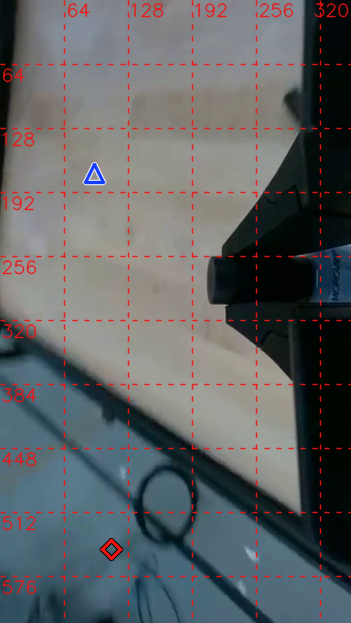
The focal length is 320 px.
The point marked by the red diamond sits 175.8 centimeters from the camera.
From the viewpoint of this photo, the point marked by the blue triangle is 39.7 centimeters away.
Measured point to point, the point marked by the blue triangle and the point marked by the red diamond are 206.4 centimeters apart.
